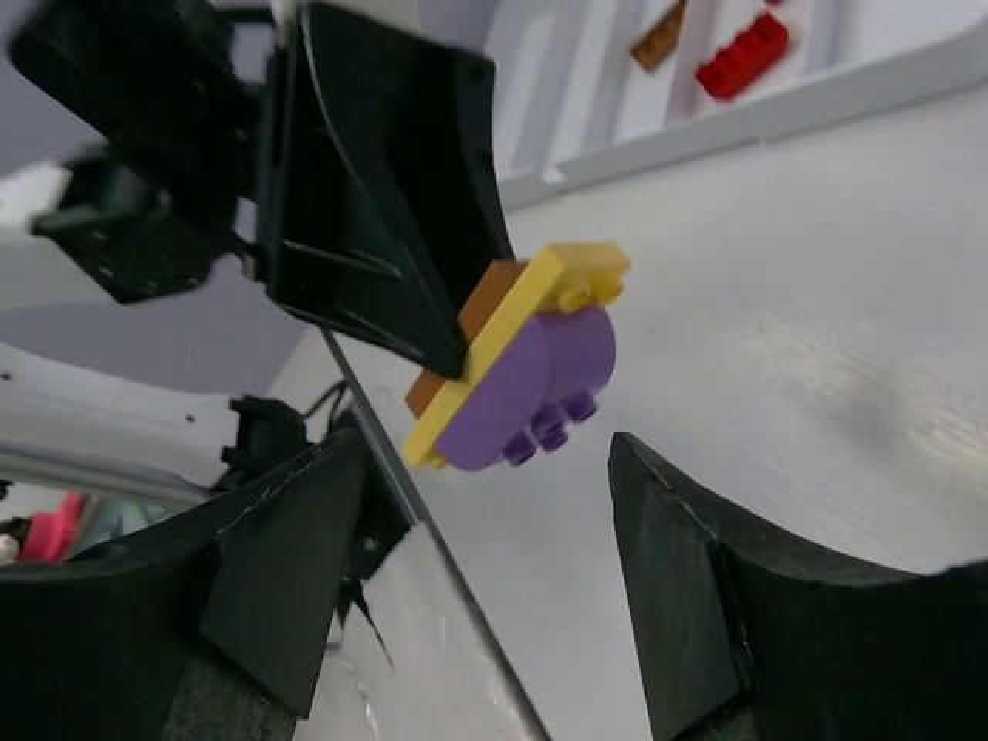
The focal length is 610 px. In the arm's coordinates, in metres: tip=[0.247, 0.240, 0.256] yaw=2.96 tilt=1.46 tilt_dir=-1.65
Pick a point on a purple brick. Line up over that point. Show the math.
Purple brick: pixel (541, 386)
Going straight down, the gripper lands at: (826, 589)
Error right in the picture ≈ 0.010 m (measured parallel to the ground, though from here the point appears left of the landing spot)
Error up in the picture ≈ 0.016 m
Picture right, in the arm's axes = (cos(yaw), sin(yaw)) = (cos(2.96), sin(2.96)) = (-0.984, 0.181)
Picture up, in the arm's axes = (-sin(yaw), cos(yaw)) = (-0.181, -0.984)
Move = error right × picture right + error up × picture up = 0.010 × (-0.984, 0.181) + 0.016 × (-0.181, -0.984) = (-0.013, -0.014) m
New position = tip + move = (0.247, 0.240) + (-0.013, -0.014) = (0.234, 0.226) m
Length of the move = √((-0.013)² + (-0.014)²) = 0.019 m
Lined up before moving (within 0.02 m)? 0.019 < 0.02, so yes
